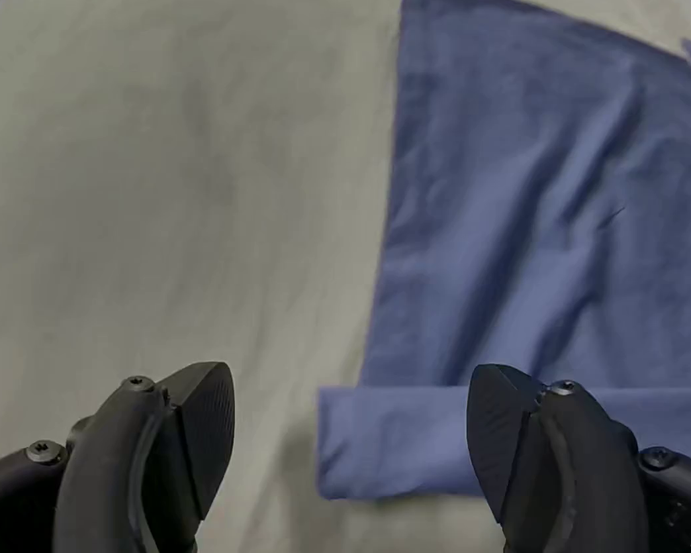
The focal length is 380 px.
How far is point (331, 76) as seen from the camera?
0.23 metres

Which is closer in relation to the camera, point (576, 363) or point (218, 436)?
point (218, 436)

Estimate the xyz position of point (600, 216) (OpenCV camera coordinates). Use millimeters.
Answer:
(155, -29, 193)

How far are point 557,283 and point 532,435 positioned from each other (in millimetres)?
123

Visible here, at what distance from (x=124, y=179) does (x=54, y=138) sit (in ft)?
0.28

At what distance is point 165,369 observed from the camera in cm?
15.2

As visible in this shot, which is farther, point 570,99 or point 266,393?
point 570,99

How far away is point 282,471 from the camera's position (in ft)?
0.47

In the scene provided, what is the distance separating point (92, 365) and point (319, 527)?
0.394ft

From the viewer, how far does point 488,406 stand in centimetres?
10.5

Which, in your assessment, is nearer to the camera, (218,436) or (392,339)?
(218,436)

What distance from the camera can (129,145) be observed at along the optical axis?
0.20m

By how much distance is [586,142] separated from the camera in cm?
21.9

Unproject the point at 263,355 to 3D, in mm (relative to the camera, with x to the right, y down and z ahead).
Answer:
(-35, 34, 158)

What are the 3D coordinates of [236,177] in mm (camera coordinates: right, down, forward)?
(-59, -52, 193)

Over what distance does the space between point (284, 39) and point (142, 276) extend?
8.17 inches

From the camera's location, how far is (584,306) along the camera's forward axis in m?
0.17

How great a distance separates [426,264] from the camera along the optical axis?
0.586ft

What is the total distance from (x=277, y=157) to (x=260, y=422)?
13.6 centimetres

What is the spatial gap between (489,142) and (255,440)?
20.8 centimetres

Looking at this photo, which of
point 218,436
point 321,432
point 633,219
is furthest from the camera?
point 633,219

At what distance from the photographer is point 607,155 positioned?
215 mm

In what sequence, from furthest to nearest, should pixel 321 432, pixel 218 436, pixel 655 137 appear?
1. pixel 655 137
2. pixel 321 432
3. pixel 218 436
